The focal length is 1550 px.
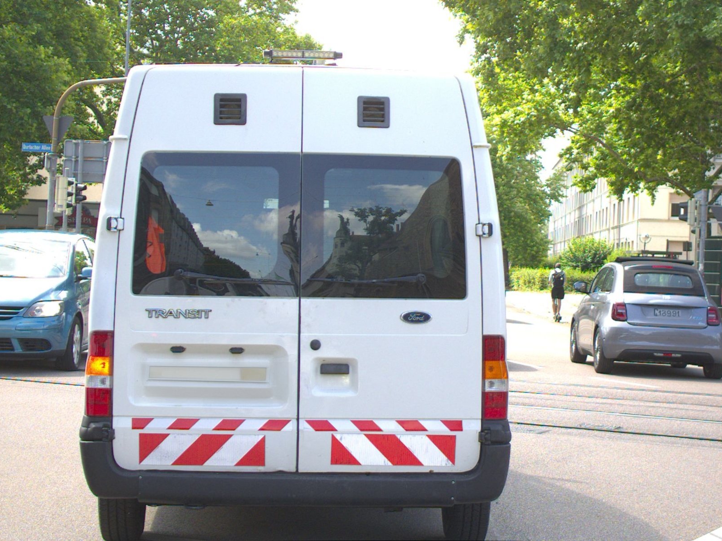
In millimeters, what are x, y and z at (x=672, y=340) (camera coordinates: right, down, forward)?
(3897, 868, 19311)

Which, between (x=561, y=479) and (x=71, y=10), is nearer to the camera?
(x=561, y=479)

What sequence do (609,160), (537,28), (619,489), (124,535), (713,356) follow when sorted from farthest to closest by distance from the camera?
(609,160)
(537,28)
(713,356)
(619,489)
(124,535)

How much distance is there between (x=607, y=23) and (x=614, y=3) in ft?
2.96

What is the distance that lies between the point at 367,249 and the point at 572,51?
2556 centimetres

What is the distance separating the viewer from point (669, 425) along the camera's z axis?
13582 millimetres

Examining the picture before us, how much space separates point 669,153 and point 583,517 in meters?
51.6

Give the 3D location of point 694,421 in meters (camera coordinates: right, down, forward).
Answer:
(3.03, 1.36, 14.02)

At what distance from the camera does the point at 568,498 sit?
934 cm

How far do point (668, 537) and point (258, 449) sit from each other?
2682 mm

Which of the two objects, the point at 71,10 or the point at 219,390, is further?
the point at 71,10

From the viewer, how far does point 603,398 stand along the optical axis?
1599 centimetres

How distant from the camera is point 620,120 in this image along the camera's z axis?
62.2 meters

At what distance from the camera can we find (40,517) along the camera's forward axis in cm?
840

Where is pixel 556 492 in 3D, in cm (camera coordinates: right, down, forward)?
(121, 137, 959)

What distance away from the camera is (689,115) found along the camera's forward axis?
61931 mm

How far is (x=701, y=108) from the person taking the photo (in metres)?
53.3

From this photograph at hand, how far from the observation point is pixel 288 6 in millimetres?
79696

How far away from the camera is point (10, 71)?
51.4 metres

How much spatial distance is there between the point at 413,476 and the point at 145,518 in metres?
1.39

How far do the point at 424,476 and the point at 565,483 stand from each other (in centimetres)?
335

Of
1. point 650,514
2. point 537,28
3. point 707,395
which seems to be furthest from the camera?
point 537,28

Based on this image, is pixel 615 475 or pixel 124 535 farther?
pixel 615 475
